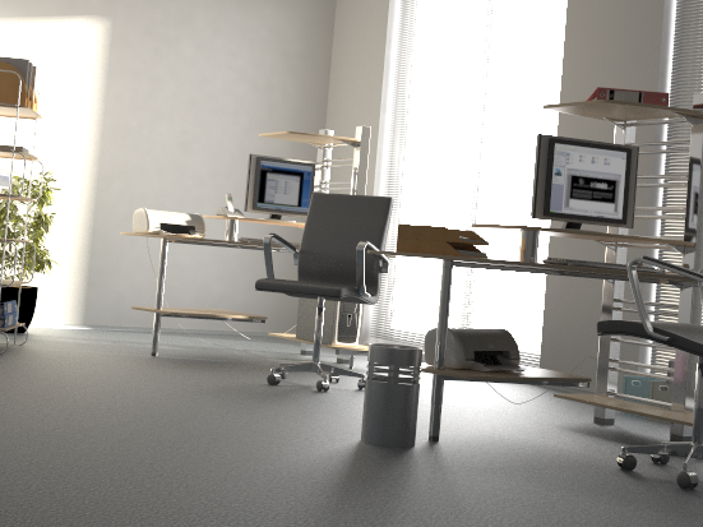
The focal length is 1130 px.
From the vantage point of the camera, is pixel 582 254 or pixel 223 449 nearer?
pixel 223 449

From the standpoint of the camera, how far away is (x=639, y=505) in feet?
11.7

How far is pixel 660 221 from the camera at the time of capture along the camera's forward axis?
6485mm

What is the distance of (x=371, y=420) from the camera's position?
4291 millimetres

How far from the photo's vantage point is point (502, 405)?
592cm

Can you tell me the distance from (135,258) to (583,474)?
5208mm

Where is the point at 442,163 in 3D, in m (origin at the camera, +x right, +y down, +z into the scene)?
(0.65, -0.72, 8.18)

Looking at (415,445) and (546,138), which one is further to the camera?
(546,138)

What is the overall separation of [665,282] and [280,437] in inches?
66.9

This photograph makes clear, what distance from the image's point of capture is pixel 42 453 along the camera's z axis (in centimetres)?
355

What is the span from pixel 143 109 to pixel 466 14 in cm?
254

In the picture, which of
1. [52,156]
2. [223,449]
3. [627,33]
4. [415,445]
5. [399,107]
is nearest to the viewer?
[223,449]

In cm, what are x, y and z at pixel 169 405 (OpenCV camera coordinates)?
(-78, 60, 485)

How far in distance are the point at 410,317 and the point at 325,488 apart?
520cm

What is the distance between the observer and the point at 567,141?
503 centimetres

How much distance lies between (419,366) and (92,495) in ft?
5.27

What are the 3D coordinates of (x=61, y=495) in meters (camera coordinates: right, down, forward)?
(-0.77, 0.61, 3.01)

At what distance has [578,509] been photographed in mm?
3436

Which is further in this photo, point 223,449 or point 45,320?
point 45,320

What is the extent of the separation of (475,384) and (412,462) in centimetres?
289

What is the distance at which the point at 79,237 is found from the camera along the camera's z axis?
27.3 feet

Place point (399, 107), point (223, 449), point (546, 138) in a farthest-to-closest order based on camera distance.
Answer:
point (399, 107), point (546, 138), point (223, 449)

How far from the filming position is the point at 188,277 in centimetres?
883
